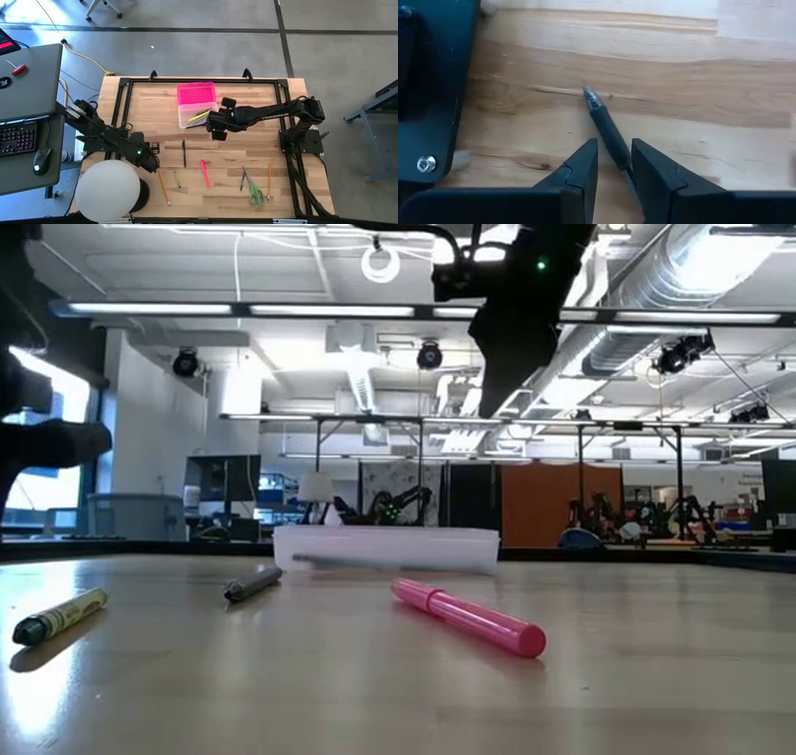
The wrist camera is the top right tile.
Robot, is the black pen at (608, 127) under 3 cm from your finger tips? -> Yes
